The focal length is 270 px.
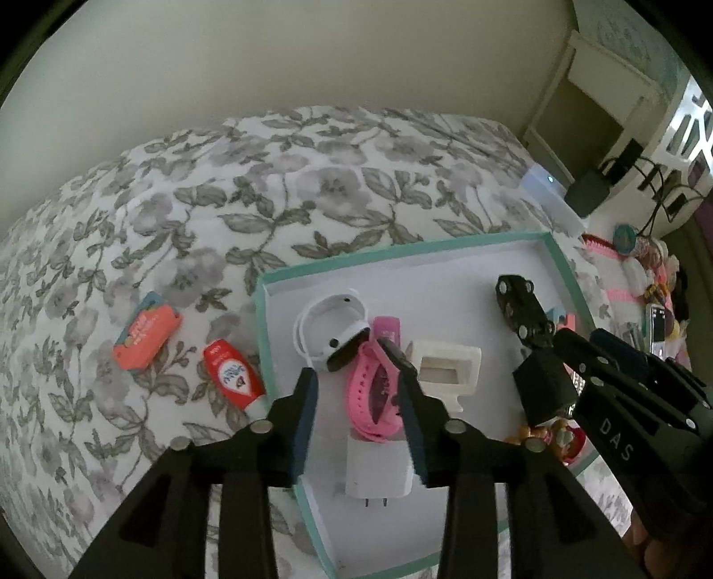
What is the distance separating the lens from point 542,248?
243 mm

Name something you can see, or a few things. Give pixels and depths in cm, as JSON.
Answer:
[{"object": "red bottle", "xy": [232, 374], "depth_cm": 16.7}, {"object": "white watch", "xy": [328, 327], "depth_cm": 20.2}, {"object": "white charger", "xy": [379, 475], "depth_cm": 14.0}, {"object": "orange box", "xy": [147, 329], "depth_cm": 17.0}, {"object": "teal-rimmed white tray", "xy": [263, 307], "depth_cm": 18.1}, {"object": "pink watch", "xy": [372, 392], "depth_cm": 17.2}]

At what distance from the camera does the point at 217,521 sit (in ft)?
0.451

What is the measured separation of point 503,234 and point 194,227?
298 millimetres

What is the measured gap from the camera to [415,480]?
0.532 ft

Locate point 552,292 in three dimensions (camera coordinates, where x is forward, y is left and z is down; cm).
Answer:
(23.5, -20.8, -1.4)

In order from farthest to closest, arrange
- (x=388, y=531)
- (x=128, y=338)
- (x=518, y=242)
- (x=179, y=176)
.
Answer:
(x=179, y=176), (x=518, y=242), (x=128, y=338), (x=388, y=531)

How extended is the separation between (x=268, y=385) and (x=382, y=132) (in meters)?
0.333

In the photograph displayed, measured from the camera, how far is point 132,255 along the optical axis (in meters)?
0.214

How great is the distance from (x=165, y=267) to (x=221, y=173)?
131 mm

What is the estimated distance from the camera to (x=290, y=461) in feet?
0.226

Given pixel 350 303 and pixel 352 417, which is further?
pixel 350 303

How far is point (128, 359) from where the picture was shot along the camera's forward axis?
159mm

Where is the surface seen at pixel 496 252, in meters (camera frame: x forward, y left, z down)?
(0.242, -0.139, -0.052)

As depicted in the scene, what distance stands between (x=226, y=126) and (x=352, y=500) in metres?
0.464

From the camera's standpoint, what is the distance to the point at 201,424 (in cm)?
16.8

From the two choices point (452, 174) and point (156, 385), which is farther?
point (452, 174)

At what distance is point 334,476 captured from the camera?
0.529 ft
